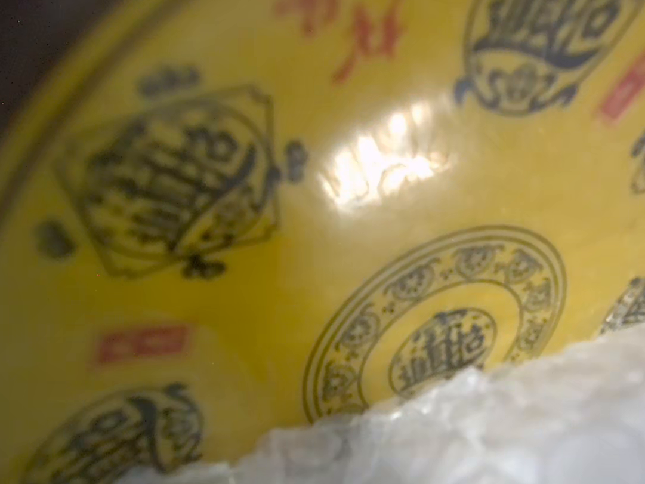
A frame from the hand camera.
(1) Need depth of point (451, 189) from the camera.
Solution: 7 cm
(2) Is it more than 8 cm from the camera to the yellow patterned dinner plate at (313, 169)?
Solution: no
(3) Where along the depth axis is point (445, 314), counting from the camera?
Solution: 8 cm
(4) please estimate depth for point (266, 422)
Solution: 8 cm
(5) From the camera's point of view, is point (336, 237) more than 20 cm away?
Solution: no
(6) camera to point (346, 260) distance pls
Solution: 7 cm
(7) What's the range from the camera to point (620, 136)?
Solution: 7 cm
